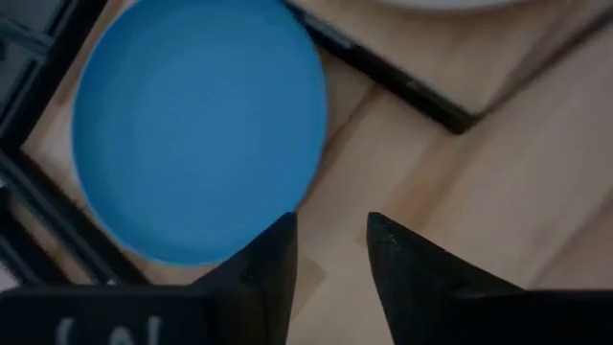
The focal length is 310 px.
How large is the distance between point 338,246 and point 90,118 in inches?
7.24

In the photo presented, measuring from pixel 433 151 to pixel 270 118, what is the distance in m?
0.100

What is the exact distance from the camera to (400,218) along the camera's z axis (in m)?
0.188

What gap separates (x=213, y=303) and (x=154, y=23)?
0.227m

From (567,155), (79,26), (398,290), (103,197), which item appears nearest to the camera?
(398,290)

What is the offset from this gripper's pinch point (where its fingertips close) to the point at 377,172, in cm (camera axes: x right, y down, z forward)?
(3.3, -2.1, 8.3)

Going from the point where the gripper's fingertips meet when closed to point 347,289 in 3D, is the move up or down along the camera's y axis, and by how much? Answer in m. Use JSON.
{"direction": "down", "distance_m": 0.052}

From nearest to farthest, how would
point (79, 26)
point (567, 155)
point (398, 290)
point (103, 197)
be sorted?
point (398, 290), point (567, 155), point (103, 197), point (79, 26)

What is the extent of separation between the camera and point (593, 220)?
0.167m

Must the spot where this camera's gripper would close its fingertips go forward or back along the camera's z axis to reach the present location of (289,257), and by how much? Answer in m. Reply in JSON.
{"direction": "back", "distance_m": 0.025}

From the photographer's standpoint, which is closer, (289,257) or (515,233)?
(289,257)

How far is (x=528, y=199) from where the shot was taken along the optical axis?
0.174m

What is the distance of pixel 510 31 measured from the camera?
0.594 feet

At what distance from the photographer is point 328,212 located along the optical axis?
0.198m

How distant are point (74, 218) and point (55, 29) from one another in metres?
0.146

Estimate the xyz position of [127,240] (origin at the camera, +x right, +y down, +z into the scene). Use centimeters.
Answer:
(-11.3, 4.0, 19.2)

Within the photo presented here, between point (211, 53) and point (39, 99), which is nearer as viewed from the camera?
point (211, 53)

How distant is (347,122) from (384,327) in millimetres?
128

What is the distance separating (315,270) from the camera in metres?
0.197

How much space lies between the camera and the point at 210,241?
0.184 m

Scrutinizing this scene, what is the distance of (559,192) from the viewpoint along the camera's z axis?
0.171 metres

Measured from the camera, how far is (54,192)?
24.0 centimetres

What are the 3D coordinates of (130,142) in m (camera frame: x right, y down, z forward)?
(-0.115, -0.021, 0.199)

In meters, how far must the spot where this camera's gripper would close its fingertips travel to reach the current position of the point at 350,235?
0.088

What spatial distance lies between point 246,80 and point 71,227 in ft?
0.561

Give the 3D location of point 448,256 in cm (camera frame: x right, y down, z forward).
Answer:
(3.3, 1.9, 7.2)

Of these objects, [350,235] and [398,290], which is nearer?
[398,290]
